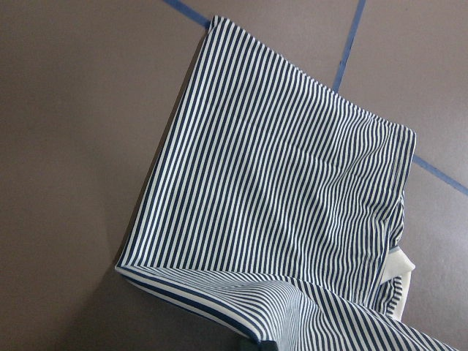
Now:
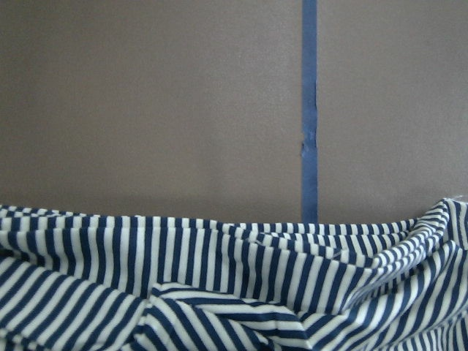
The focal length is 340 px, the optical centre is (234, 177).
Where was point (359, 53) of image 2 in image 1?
[377, 25]
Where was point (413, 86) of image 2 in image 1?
[395, 52]
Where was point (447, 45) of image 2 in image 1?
[416, 42]
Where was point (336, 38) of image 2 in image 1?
[370, 14]
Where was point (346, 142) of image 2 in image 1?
[360, 60]
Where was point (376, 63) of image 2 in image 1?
[383, 34]
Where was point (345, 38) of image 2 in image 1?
[374, 16]
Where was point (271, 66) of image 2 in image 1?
[341, 12]
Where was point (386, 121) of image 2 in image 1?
[379, 61]
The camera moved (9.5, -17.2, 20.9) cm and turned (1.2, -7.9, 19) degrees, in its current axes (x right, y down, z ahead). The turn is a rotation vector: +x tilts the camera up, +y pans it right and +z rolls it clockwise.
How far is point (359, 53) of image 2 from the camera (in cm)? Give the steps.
In image 1: (377, 25)
Lens distortion: small
Without the rotation = (377, 25) rotated by (-1.2, 7.9, -19) degrees = (372, -23)
Disparity in y = -23 − 53 = -76 px
Pixels from centre = -23 − 177 = -200 px
Depth = (focal length × move down − pixels from centre × move ahead) / disparity = (340 × (-17.2) − (-200) × 20.9) / (-76) = (-5848 − (-4180)) / (-76) = -1668 / (-76) = 21.9 cm
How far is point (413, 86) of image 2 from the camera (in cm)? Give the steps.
In image 1: (395, 52)
Lens distortion: small
Without the rotation = (395, 52) rotated by (-1.2, 7.9, -19) degrees = (401, -5)
Disparity in y = -5 − 86 = -91 px
Pixels from centre = -5 − 177 = -182 px
Depth = (focal length × move down − pixels from centre × move ahead) / disparity = (340 × (-17.2) − (-182) × 20.9) / (-91) = (-5848 − (-3803.8)) / (-91) = -2044.2 / (-91) = 22.5 cm
